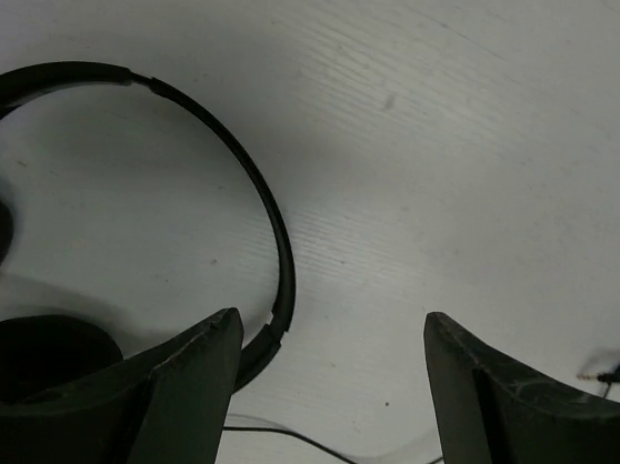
Operator: Horizontal alignment with the headphones @ <26, 338> requires moving which way, left or right?
Robot: left
Operator: How far is it, along the gripper's heading, from the fingertips to the headphones @ <26, 338> (centimeters)? Just the number.
Robot: 1.6
